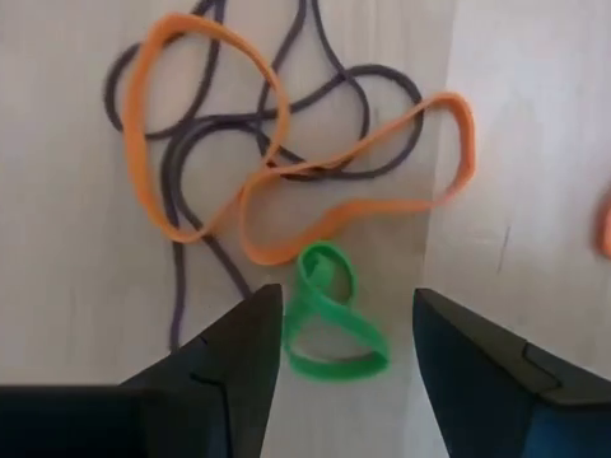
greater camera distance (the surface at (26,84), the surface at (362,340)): The surface at (26,84).
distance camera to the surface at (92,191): 5.5 inches.
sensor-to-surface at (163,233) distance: 5.2 inches.
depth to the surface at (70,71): 5.5 inches.
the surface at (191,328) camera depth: 5.3 inches.
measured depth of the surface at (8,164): 5.8 inches.
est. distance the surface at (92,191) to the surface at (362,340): 4.0 inches.
